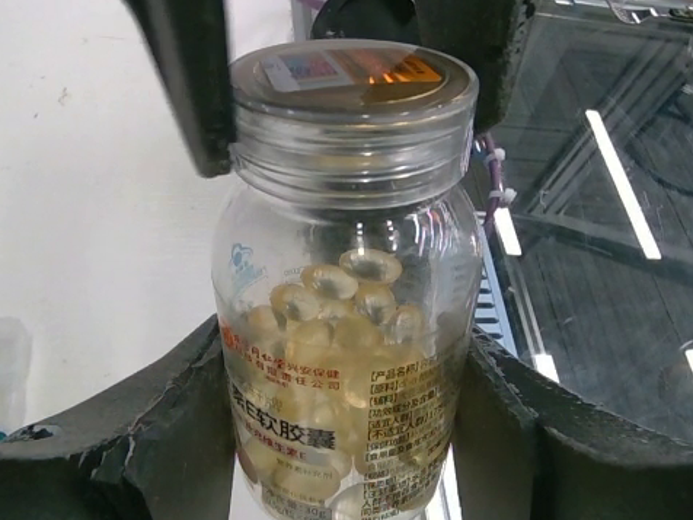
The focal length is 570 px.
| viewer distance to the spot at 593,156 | 49 cm |
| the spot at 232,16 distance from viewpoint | 48 cm |
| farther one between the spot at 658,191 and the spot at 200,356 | the spot at 658,191 |
